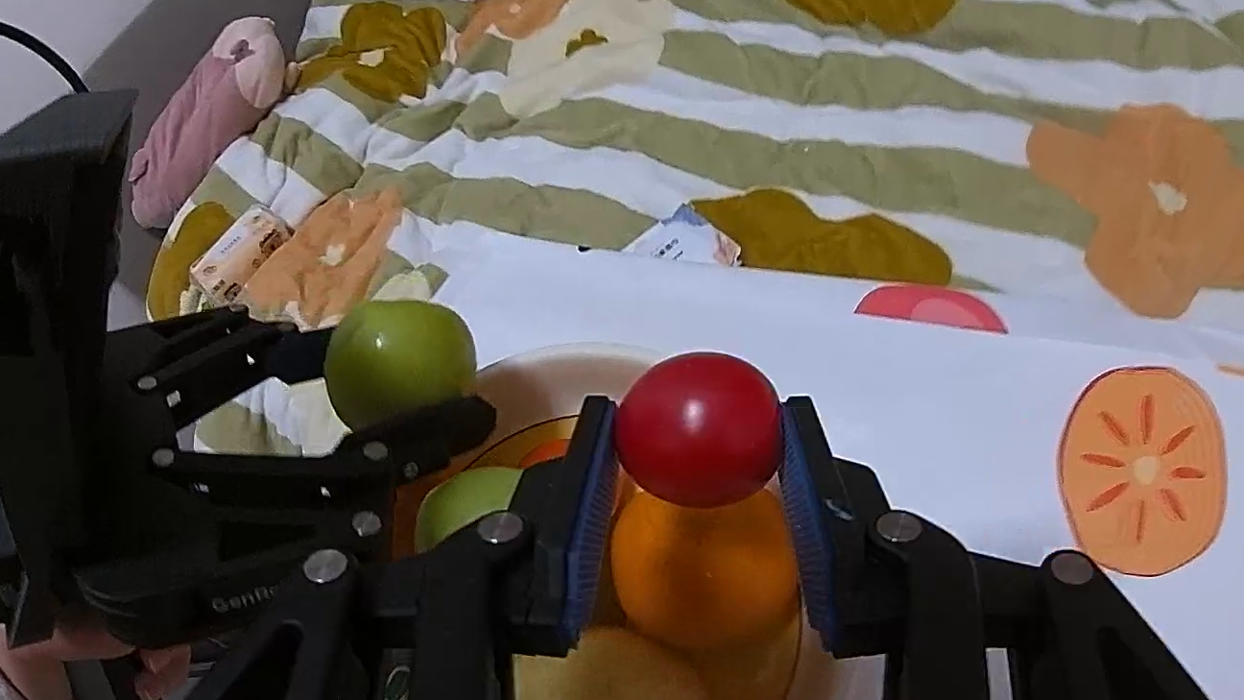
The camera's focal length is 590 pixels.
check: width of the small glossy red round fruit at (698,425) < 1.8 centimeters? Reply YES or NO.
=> NO
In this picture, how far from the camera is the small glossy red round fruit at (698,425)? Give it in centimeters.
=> approx. 10 centimeters
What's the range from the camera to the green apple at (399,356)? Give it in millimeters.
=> approx. 164 millimeters
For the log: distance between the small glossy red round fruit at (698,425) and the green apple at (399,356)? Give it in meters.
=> approx. 0.11 meters
